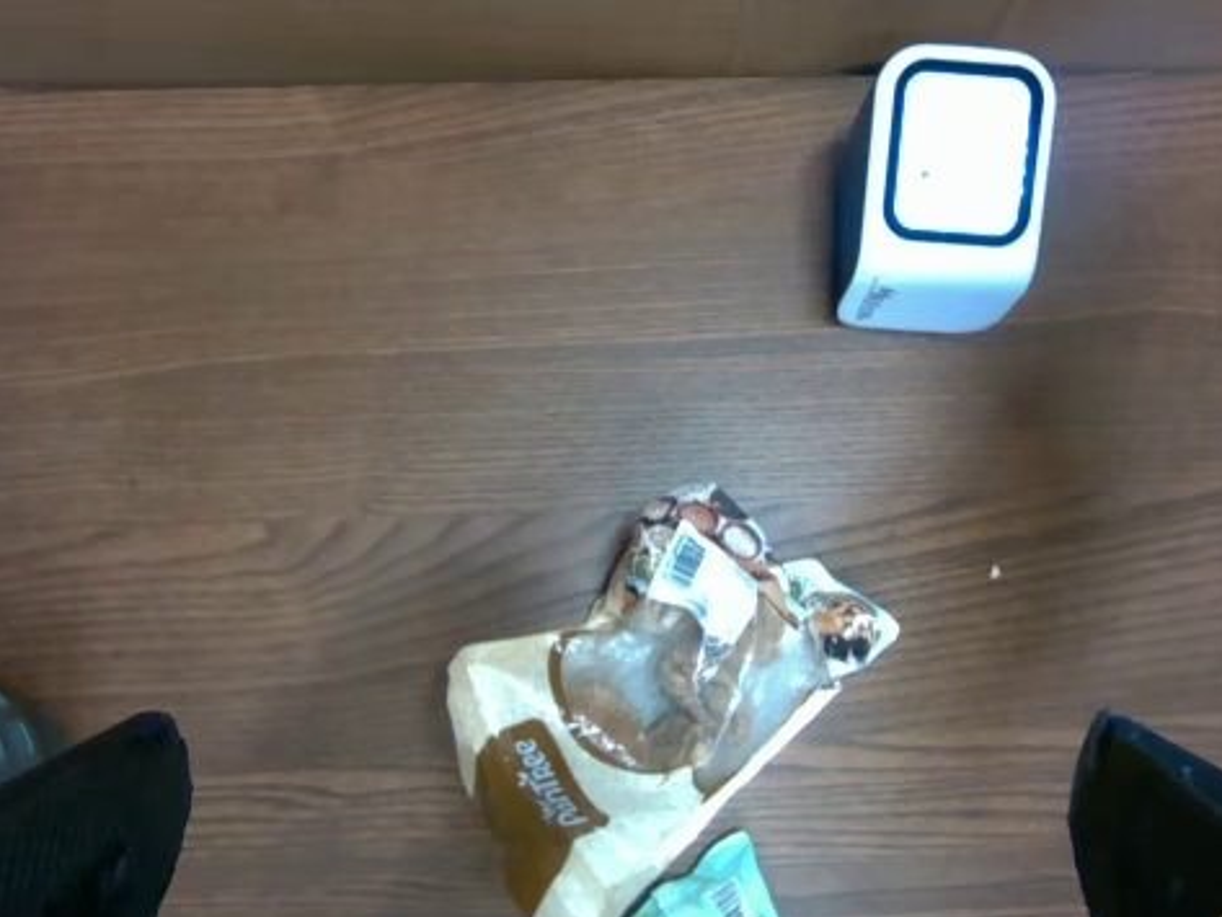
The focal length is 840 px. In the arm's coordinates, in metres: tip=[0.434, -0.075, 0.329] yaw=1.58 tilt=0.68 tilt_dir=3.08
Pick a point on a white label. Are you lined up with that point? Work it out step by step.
White label: at (698, 582)
Spot straight below the gripper: (574, 688)
Offset right in the image ≈ 0.055 m
Offset up in the image ≈ 0.047 m
Image right, in the arm's axes = (cos(yaw), sin(yaw)) = (cos(1.58), sin(1.58)) = (-0.009, 1.000)
Image up, in the arm's axes = (-sin(yaw), cos(yaw)) = (-1.000, -0.009)
Move = offset right × image right + offset up × image up = 0.055 × (-0.009, 1.000) + 0.047 × (-1.000, -0.009) = (-0.047, 0.055) m
Goal = tip + move = (0.434, -0.075) + (-0.047, 0.055) = (0.387, -0.020) m
Distance to move = √((-0.047)² + 0.055²) = 0.072 m
Lined up (within 0.02 m)? 0.072 ≥ 0.02, so no
